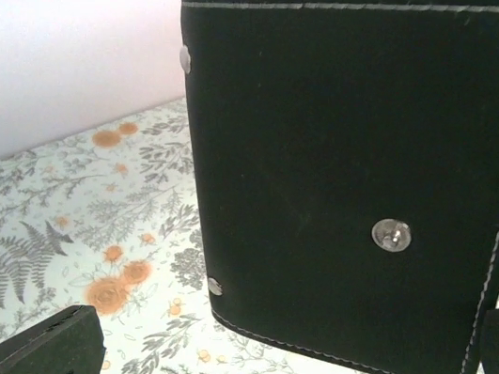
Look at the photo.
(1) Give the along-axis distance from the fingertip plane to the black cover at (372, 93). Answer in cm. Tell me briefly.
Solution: About 1.3 cm.
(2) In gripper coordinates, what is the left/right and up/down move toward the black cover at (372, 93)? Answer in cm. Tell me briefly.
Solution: Move 1.6 cm right and 5.2 cm up.
